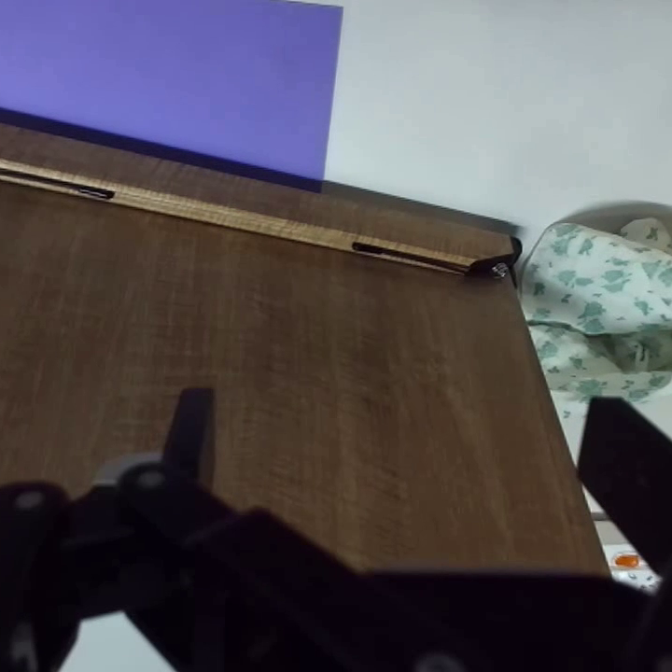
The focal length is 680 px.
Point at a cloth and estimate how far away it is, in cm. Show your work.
Position in the image: (606, 280)
Edges: (615, 234), (662, 396)
Size in the image = √((662 − 615)² + (396 − 234)²) = 169 px
Physical size ≈ 11.2 cm
Distance = focal length × physical size ÷ size in the image = 680 × 11.2 ÷ 169 = 45.1 cm
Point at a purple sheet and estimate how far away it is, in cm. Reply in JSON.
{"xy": [130, 75], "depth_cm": 43.3}
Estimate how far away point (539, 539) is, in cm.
34.3
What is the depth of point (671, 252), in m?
0.524
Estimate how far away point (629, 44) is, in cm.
45.4
